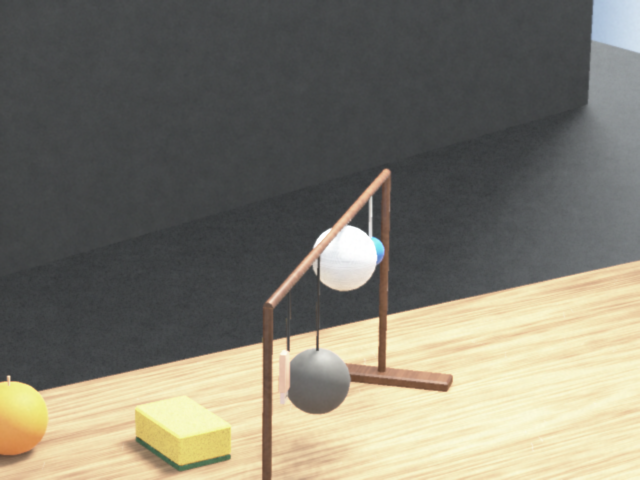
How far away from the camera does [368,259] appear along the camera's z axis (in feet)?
7.124

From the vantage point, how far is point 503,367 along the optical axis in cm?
247.2

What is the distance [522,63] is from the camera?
22.442 feet

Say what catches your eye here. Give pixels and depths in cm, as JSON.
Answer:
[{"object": "sponge", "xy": [182, 433], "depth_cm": 216.6}, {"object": "plug", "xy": [284, 375], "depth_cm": 199.1}]

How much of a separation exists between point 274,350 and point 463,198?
3589mm

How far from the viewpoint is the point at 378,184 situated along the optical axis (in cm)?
229.8

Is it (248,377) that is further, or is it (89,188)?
(89,188)

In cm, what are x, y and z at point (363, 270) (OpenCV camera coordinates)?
(4.4, 3.1, 217.0)

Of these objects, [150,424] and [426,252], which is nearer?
[150,424]

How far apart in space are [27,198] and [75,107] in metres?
0.266

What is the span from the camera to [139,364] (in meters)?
4.754

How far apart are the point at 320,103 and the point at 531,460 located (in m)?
3.969

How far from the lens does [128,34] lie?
5.490 metres

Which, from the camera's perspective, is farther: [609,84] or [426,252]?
[609,84]

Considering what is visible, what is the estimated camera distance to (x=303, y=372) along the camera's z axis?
2.095m

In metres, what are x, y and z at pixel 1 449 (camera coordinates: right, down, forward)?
(-0.327, 0.215, 2.180)

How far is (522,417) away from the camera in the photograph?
2.325 metres

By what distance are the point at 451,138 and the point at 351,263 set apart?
4.504 meters
